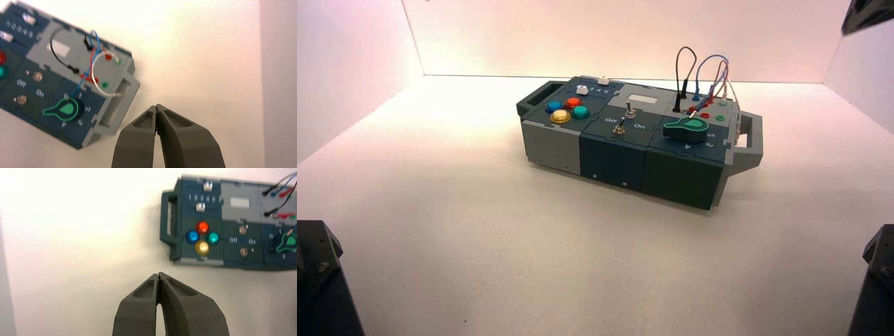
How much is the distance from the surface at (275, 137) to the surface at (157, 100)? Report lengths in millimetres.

I'd say 294 millimetres.

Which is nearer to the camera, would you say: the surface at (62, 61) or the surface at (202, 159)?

The surface at (202, 159) sits closer.

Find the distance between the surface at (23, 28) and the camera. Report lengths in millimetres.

Looks like 325 millimetres.

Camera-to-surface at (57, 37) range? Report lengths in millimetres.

The depth is 321 millimetres.

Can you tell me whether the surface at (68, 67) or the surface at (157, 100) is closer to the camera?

That would be the surface at (68, 67).

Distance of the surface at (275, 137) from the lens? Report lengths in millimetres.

Depth: 355 millimetres.

